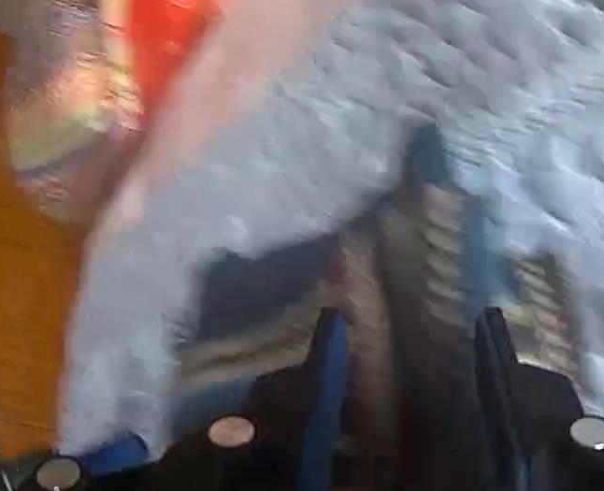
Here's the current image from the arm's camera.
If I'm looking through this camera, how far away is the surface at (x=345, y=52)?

14.4 inches

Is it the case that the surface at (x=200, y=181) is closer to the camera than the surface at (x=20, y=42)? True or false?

true

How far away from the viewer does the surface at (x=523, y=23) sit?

8.7 inches

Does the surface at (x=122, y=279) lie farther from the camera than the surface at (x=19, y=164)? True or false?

false

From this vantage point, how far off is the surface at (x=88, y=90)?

26.7 inches

